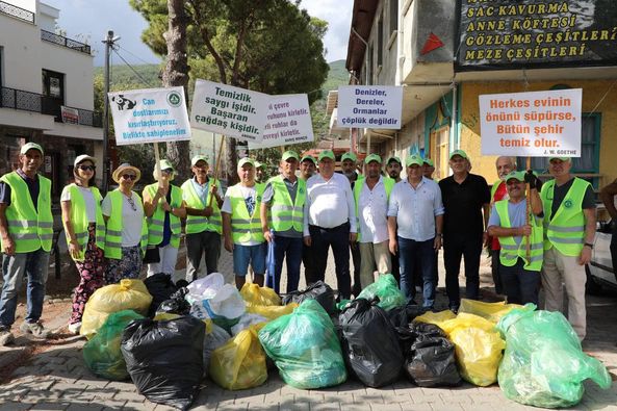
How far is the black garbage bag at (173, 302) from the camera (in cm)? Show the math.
Opposite edges: (157, 309), (190, 308)
Actual size ≈ 29.3 cm
Size in the image = √((190 − 157)² + (309 − 308)²) = 33 px
Focal length ≈ 530 px
Depth = focal length × actual size / size in the image = 530 × 29.3 / 33 = 470.6 cm
